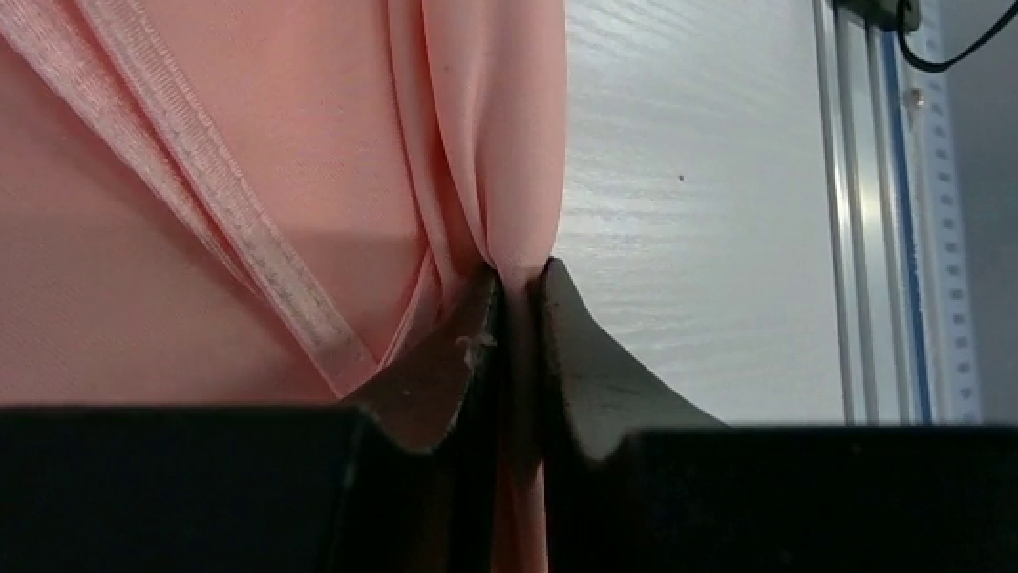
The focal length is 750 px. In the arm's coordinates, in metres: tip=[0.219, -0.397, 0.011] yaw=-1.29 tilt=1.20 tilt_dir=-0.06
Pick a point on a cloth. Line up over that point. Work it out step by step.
Cloth: at (233, 62)
Spot straight below the gripper: (492, 280)
Error right in the picture ≈ -0.056 m
Error up in the picture ≈ 0.033 m
Picture right, in the arm's axes = (cos(yaw), sin(yaw)) = (cos(-1.29), sin(-1.29)) = (0.277, -0.961)
Picture up, in the arm's axes = (-sin(yaw), cos(yaw)) = (0.961, 0.277)
Move = error right × picture right + error up × picture up = -0.056 × (0.277, -0.961) + 0.033 × (0.961, 0.277) = (0.016, 0.063) m
Target = tip + move = (0.219, -0.397) + (0.016, 0.063) = (0.235, -0.334) m
Length of the move = √(0.016² + 0.063²) = 0.065 m
Lined up already (within 0.02 m)? 0.065 ≥ 0.02, so no
